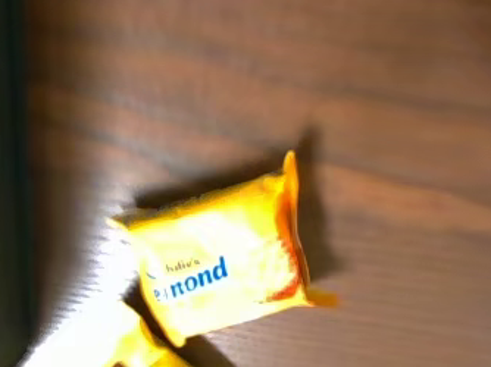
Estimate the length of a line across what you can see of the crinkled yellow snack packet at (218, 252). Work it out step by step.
Physical span ~ 6.2 cm
Endpoints: (140, 274), (296, 231)
Apparent span = sqrt((296 - 140)**2 + (274 - 231)**2) = 162 px
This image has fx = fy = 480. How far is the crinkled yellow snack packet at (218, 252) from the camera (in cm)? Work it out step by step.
Depth = focal length * physical span / apparent span = 480 * 6.2 / 162 = 18.4 cm
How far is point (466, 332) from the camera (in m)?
0.210
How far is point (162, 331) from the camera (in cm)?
21.5
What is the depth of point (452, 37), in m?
0.170
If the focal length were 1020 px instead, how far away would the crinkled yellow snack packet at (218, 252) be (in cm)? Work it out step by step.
Depth = focal length * physical span / apparent span = 1020 * 6.2 / 162 = 39.0 cm
